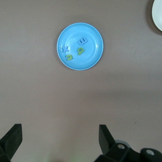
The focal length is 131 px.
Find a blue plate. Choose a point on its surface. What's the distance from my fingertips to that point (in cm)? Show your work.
Where the fingertips would meet: at (60, 131), depth ≈ 16.4 cm
Blue plate: at (92, 55), depth ≈ 58.1 cm
Forward = object depth - fingertip depth = 58.1 - 16.4 = 41.7 cm
Right of the fingertips ≈ 11.7 cm
Down from the fingertips ≈ -18.0 cm
Total distance = √(forward² + right² + down²) = √(41.7² + 11.7² + (-18.0)²) = 46.9 cm
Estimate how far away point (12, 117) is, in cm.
65.0
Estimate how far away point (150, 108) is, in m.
0.631
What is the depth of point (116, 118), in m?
0.641
